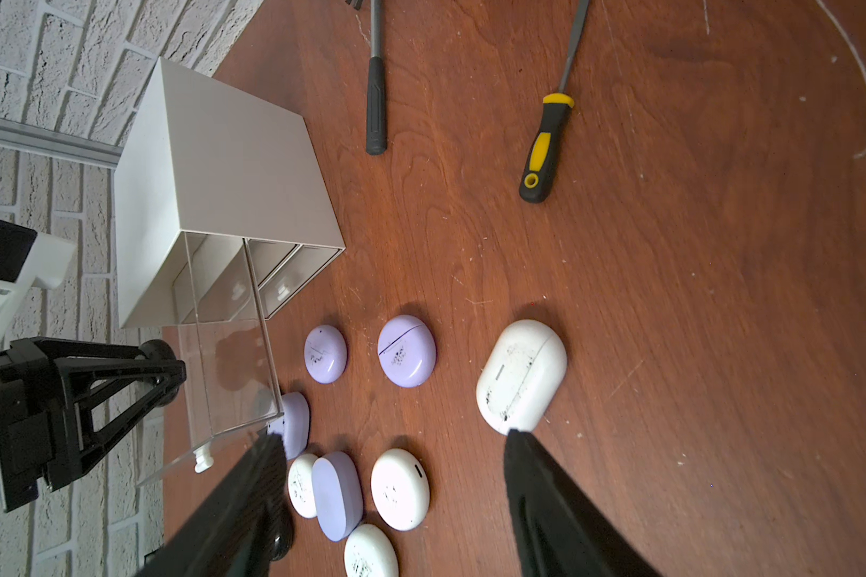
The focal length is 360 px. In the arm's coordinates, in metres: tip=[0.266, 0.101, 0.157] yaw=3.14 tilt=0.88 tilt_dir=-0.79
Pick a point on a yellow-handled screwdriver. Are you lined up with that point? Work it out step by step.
Yellow-handled screwdriver: at (540, 166)
Spot straight below the gripper: (556, 373)
Offset right in the picture ≈ -0.005 m
Offset up in the picture ≈ 0.111 m
Picture right, in the arm's axes = (cos(yaw), sin(yaw)) = (cos(3.14), sin(3.14)) = (-1.000, 0.002)
Picture up, in the arm's axes = (-sin(yaw), cos(yaw)) = (-0.002, -1.000)
Move = offset right * picture right + offset up * picture up = -0.005 * (-1.000, 0.002) + 0.111 * (-0.002, -1.000) = (0.005, -0.111) m
New position = tip + move = (0.266, 0.101) + (0.005, -0.111) = (0.271, -0.010) m
Distance to move = sqrt(0.005^2 + (-0.111)^2) = 0.111 m
Lined up (within 0.02 m)? 0.111 >= 0.02, so no
